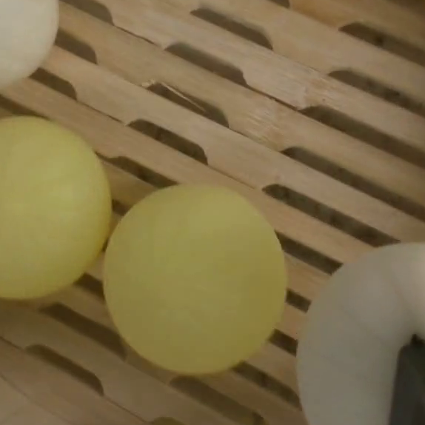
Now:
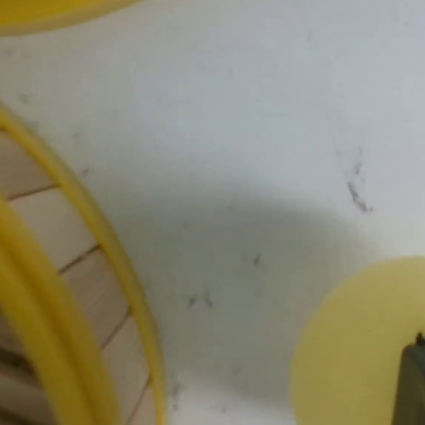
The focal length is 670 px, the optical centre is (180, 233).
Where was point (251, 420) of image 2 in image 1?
out of view
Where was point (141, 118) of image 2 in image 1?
out of view
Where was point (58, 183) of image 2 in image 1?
out of view
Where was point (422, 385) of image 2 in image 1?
on the gripper
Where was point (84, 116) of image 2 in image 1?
out of view
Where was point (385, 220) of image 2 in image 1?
out of view
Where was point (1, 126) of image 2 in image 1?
out of view
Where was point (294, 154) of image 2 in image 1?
out of view
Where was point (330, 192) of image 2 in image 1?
out of view
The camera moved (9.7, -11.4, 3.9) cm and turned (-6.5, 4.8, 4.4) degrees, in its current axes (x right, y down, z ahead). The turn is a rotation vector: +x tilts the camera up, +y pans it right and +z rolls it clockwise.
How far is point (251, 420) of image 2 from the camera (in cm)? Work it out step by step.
Same point in image 1: out of view, so can't triangulate
Depth by eye ≈ 18.9 cm
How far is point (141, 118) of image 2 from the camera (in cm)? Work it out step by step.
Same point in image 1: out of view, so can't triangulate
Depth by eye ≈ 17.5 cm
